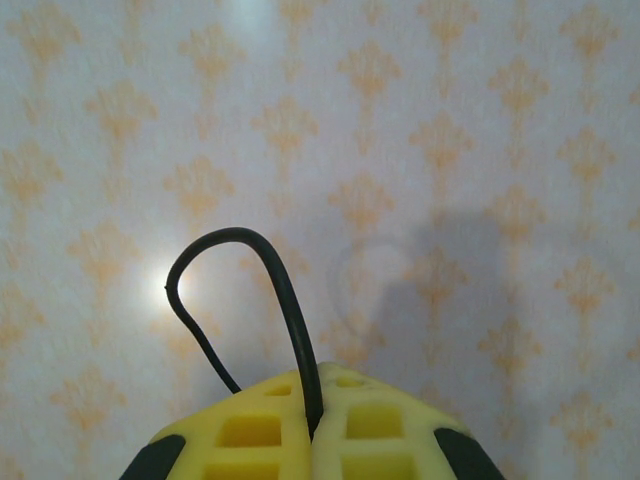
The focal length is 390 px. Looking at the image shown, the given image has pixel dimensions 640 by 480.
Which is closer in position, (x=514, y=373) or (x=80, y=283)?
(x=80, y=283)

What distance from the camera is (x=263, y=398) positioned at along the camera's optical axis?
7.4cm

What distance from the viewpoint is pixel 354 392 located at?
0.076 meters

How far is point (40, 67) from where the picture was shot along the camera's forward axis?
33.6 centimetres

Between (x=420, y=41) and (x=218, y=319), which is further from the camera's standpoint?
(x=420, y=41)

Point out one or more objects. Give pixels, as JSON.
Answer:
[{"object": "black cable", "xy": [284, 290]}]

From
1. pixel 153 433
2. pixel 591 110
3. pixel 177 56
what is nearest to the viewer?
pixel 153 433

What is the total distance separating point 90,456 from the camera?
31.6 cm

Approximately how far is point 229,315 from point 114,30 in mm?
271

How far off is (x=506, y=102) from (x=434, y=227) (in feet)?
0.459

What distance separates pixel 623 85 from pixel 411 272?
0.280 m

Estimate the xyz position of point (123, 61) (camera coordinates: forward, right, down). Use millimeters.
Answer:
(343, -169, -158)

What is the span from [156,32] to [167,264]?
207 mm

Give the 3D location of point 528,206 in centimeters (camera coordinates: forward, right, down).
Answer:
(36.2, 19.8, -3.2)

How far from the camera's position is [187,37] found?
350 mm

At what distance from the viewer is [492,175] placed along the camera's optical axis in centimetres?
36.2

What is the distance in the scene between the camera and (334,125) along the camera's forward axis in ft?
1.163

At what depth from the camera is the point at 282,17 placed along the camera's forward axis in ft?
1.176
